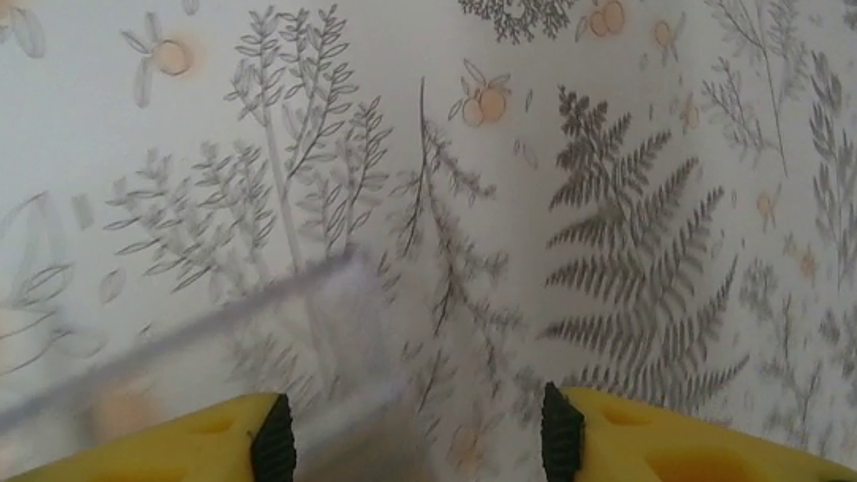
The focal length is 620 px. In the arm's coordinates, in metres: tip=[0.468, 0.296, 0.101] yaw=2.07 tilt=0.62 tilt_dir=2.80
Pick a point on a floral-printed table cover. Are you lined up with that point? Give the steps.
Floral-printed table cover: at (542, 53)
Going straight down, the gripper lands at: (270, 309)
Error right in the image: about 0.091 m
Error up in the image: about 0.073 m
Image right, in the arm's axes = (cos(yaw), sin(yaw)) = (cos(2.07), sin(2.07)) = (-0.479, 0.878)
Image up, in the arm's axes = (-sin(yaw), cos(yaw)) = (-0.878, -0.479)
Move = error right * image right + error up * image up = 0.091 * (-0.479, 0.878) + 0.073 * (-0.878, -0.479) = (-0.108, 0.045) m
Target = tip + move = (0.468, 0.296) + (-0.108, 0.045) = (0.360, 0.341) m
Length of the move = sqrt((-0.108)^2 + 0.045^2) = 0.117 m
Lined up (within 0.02 m)? 0.117 >= 0.02, so no
